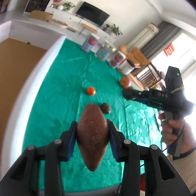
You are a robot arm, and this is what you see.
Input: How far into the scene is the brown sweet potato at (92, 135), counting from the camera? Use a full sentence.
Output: The distance between the lens and the brown sweet potato at (92, 135) is 9.2 centimeters.
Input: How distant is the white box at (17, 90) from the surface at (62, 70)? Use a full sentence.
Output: The 3D distance between the surface at (62, 70) and the white box at (17, 90) comes to 18.9 centimeters.
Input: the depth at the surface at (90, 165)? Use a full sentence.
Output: The surface at (90, 165) lies at roughly 8.1 centimeters from the camera.
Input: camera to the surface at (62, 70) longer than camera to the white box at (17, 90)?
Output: Yes
